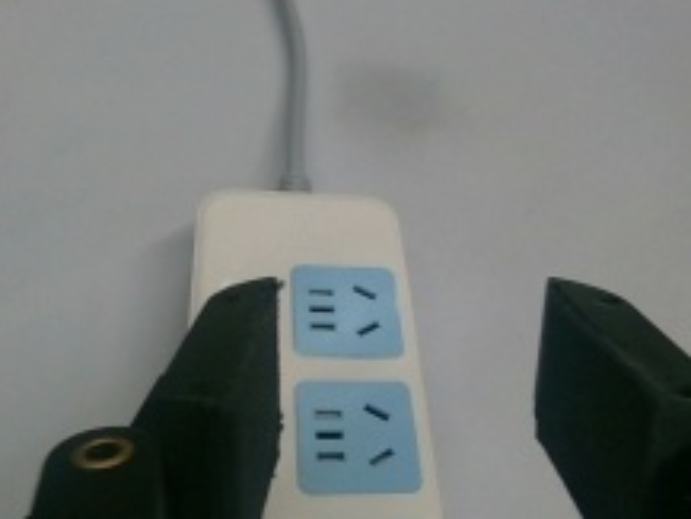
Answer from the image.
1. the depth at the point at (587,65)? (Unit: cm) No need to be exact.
The point at (587,65) sits about 37 centimeters away.
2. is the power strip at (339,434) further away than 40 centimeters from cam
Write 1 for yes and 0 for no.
0
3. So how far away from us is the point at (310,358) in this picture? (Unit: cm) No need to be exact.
21 centimeters, roughly.
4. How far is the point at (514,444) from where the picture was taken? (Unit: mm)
Around 232 millimeters.
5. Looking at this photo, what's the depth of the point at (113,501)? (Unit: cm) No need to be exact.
About 6 centimeters.
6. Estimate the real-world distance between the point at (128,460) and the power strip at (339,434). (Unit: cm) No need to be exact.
13 centimeters or so.
